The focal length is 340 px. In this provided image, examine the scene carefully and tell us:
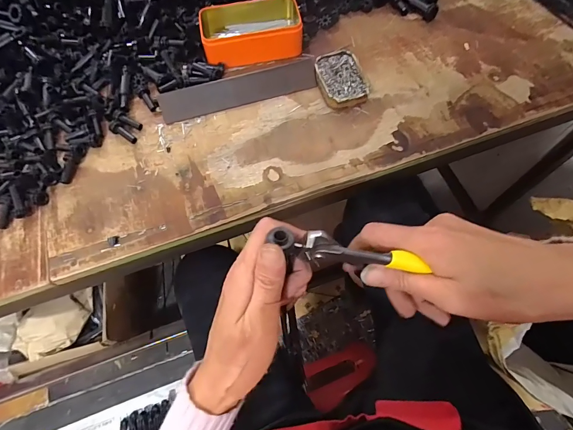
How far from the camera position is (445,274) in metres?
0.221

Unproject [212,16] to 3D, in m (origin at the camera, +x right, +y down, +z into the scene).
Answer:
(-0.109, -0.293, 0.496)

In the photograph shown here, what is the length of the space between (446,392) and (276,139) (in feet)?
1.246

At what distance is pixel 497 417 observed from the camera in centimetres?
38.1

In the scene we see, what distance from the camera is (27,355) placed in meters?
0.776

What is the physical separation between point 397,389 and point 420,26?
1.748ft

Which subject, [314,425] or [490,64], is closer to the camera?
[314,425]

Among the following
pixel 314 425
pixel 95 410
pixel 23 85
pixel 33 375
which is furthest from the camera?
pixel 95 410

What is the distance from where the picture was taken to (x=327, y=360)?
89.2 cm

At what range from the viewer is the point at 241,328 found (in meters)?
0.219

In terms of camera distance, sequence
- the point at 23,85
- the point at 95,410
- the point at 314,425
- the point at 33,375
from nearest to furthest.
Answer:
the point at 314,425
the point at 23,85
the point at 33,375
the point at 95,410

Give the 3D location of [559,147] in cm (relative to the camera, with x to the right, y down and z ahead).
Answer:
(55.6, -13.8, 68.4)

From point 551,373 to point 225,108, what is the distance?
0.828 meters

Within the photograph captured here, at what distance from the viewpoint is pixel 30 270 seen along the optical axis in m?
0.376

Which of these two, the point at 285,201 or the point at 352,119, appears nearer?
the point at 285,201

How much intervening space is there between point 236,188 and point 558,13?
54.5 cm

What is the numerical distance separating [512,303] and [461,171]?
0.888 m

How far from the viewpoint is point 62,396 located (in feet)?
3.224

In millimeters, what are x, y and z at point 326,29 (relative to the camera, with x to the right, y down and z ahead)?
(62, -290, 524)

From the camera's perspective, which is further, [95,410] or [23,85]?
[95,410]

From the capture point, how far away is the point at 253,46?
48.5 cm

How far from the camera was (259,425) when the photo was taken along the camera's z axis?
16.60 inches

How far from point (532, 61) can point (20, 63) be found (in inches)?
28.68
